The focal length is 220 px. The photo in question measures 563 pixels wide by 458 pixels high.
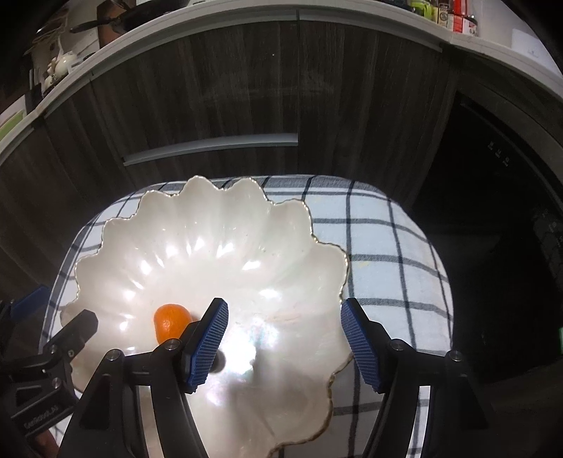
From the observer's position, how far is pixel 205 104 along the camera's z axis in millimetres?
440

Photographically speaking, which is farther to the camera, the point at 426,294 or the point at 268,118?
the point at 268,118

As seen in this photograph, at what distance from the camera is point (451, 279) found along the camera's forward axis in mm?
505

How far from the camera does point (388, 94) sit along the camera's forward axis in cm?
39.8

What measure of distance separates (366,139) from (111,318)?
0.651 metres

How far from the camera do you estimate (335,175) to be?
24.47 inches

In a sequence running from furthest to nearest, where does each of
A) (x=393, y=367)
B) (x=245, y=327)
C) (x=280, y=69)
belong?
(x=280, y=69), (x=245, y=327), (x=393, y=367)

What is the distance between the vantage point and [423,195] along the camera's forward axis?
57.5 centimetres

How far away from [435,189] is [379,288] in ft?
1.624

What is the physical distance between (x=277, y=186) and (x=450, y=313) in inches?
11.31

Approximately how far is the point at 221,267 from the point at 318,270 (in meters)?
0.112

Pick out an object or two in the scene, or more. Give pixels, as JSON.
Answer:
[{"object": "dark appliance", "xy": [493, 211]}]

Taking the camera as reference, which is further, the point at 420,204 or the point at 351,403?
the point at 420,204

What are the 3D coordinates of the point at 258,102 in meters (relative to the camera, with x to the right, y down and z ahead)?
(-0.062, -0.341, 0.446)

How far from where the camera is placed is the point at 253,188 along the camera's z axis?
215 mm

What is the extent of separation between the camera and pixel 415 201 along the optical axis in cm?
62.2

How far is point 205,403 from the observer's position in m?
0.145

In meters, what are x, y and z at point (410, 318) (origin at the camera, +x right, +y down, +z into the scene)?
(0.129, 0.078, 0.187)
